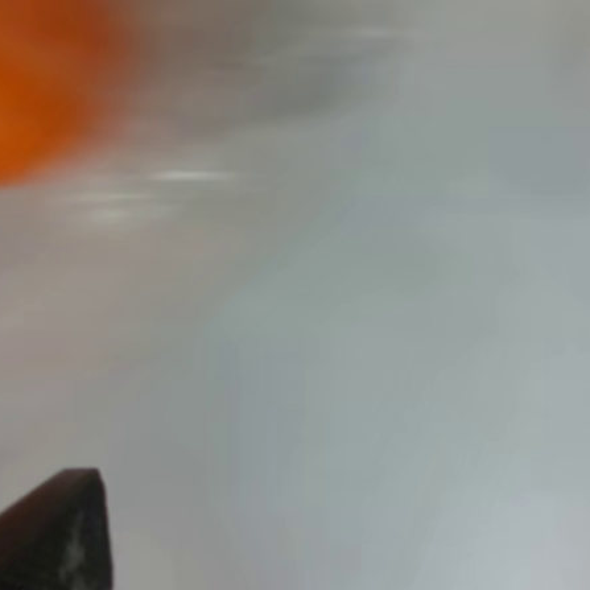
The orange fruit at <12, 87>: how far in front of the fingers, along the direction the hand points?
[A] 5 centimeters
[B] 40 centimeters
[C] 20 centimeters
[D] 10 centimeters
[D]
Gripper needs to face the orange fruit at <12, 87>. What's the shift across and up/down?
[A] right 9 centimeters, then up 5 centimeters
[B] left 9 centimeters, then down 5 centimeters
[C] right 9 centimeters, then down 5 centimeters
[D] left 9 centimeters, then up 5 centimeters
[D]
